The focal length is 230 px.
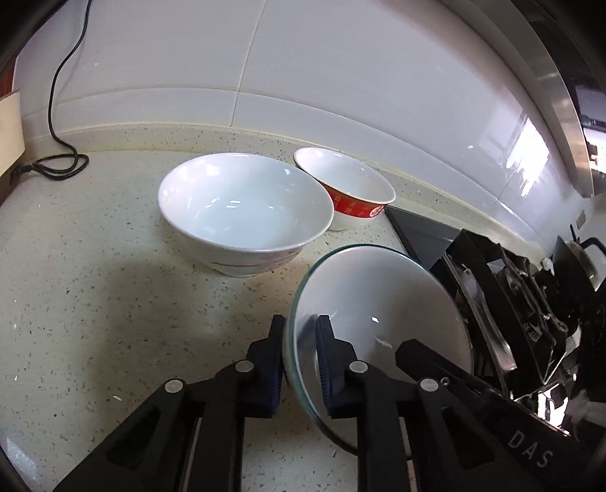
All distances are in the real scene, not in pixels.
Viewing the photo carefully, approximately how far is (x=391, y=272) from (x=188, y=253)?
145 millimetres

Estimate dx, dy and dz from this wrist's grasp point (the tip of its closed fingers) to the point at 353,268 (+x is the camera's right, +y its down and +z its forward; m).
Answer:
(0.031, -0.030, 0.002)

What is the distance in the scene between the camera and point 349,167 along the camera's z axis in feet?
0.81

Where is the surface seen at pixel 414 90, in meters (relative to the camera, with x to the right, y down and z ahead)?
(0.168, -0.249, 0.244)

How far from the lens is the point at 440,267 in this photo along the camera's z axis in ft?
0.79

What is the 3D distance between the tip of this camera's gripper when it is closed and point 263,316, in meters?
0.03

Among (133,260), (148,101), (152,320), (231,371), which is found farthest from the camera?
(148,101)

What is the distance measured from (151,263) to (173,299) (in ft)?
0.12

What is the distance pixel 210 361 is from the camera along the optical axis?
0.12 metres

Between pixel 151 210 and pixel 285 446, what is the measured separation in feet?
0.70

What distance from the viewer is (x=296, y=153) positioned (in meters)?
0.20

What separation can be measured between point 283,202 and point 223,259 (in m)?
0.08

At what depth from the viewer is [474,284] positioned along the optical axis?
220mm

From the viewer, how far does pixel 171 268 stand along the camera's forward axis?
0.15m

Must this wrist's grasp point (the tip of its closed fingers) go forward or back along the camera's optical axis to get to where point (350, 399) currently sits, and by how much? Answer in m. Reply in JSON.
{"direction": "back", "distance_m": 0.066}

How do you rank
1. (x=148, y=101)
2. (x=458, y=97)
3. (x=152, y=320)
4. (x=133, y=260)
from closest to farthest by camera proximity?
(x=152, y=320) < (x=133, y=260) < (x=148, y=101) < (x=458, y=97)

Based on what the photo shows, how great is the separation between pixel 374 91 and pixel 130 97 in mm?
344

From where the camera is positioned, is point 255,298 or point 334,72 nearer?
point 255,298

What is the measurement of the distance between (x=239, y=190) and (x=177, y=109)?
0.658 feet

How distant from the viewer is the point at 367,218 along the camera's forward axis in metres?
0.20

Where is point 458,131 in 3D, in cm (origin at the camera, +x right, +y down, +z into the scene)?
(27.5, -22.2, 28.8)

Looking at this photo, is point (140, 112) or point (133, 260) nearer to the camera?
point (133, 260)

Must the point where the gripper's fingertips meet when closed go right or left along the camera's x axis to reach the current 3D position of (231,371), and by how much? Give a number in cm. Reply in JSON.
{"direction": "left", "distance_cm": 2.4}

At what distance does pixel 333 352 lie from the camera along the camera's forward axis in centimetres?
8.4

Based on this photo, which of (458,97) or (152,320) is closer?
(152,320)

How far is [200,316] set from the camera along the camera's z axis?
0.434 feet

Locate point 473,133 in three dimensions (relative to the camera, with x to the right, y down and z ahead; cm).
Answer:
(31.6, -22.9, 28.8)
